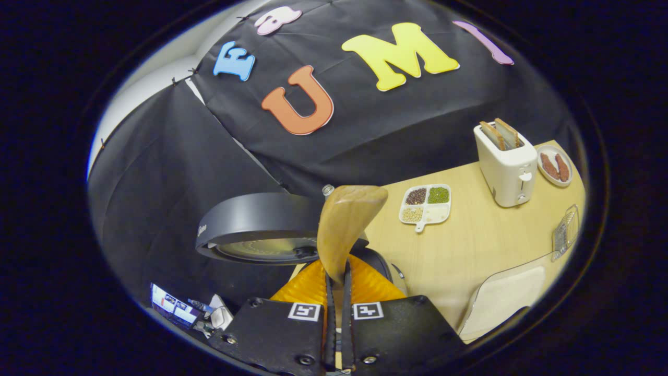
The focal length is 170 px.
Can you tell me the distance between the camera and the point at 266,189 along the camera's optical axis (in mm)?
855

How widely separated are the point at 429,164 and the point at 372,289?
65.5cm

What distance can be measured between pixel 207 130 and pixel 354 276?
0.980m

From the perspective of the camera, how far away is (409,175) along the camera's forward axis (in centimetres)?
66.3

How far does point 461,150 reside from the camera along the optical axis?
1.641 ft

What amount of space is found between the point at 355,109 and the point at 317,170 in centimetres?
37.0

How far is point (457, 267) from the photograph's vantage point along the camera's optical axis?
0.847ft

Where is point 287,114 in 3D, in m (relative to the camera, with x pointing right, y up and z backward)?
(-0.200, 0.377, -0.637)

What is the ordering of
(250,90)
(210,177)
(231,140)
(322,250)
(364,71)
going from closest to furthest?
1. (322,250)
2. (364,71)
3. (250,90)
4. (231,140)
5. (210,177)

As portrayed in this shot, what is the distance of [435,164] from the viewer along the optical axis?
1.921ft

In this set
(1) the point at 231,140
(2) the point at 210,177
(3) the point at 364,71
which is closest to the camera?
(3) the point at 364,71

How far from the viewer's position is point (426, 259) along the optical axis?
0.331 m

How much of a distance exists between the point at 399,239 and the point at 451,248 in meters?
0.154

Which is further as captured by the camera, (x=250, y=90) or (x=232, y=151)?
(x=232, y=151)

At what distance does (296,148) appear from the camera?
0.737m

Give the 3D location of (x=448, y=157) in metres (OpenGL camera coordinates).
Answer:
(0.454, 0.151, -0.543)

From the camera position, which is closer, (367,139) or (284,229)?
(284,229)

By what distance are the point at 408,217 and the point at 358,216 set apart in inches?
17.23

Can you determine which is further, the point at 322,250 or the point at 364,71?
the point at 364,71

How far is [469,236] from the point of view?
0.962 feet

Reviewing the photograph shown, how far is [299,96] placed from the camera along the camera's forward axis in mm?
573

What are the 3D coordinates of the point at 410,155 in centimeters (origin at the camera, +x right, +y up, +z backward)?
(30.2, 16.0, -60.4)

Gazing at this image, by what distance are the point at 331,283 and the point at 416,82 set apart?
656mm
